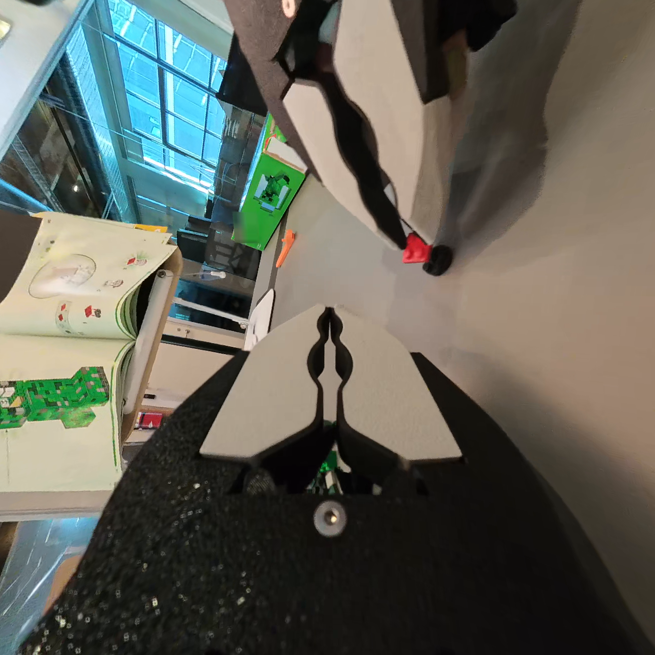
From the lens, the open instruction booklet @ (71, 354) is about 13.9 in away.
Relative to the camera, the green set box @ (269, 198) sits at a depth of 19.5 in.
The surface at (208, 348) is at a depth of 59.5 in.
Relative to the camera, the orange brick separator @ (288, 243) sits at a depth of 16.9 in.
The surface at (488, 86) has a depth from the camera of 5.6 in.
